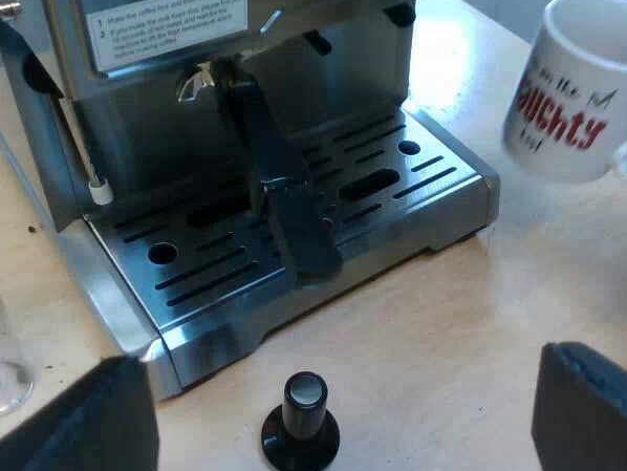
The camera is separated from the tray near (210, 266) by 0.42 meters.
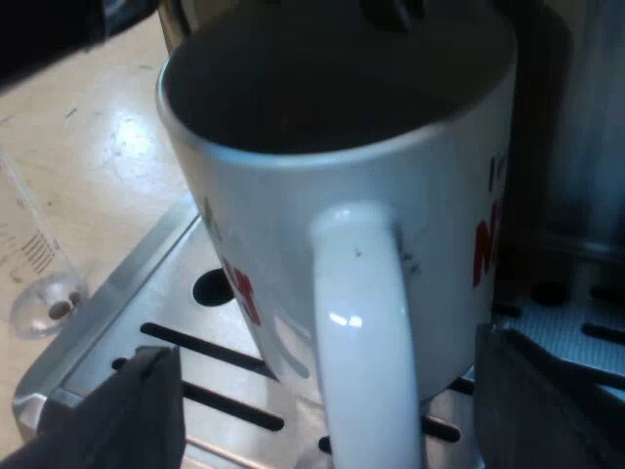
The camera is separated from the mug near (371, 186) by 0.11 meters.
